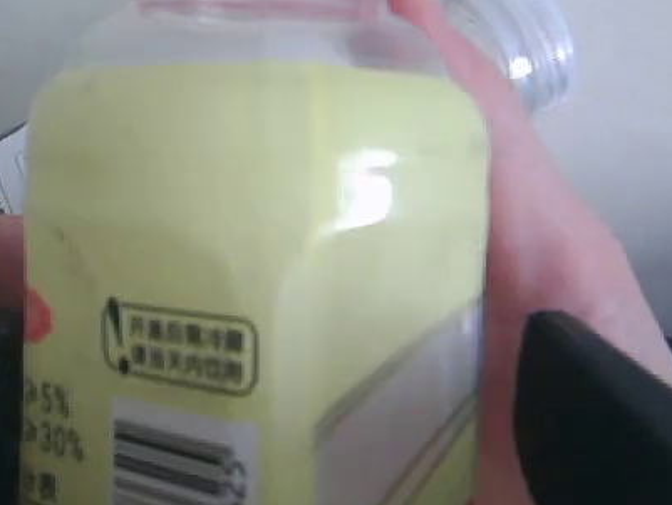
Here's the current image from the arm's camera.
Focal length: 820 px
If a horizontal line sweeps down the photo from its top edge, which would it touch first, the bottle at column 257, row 210 or the black barcode?

The bottle

If a hook dragged the black barcode horizontally until it reached the nearer side edge of the picture, would it move right or left?

Left

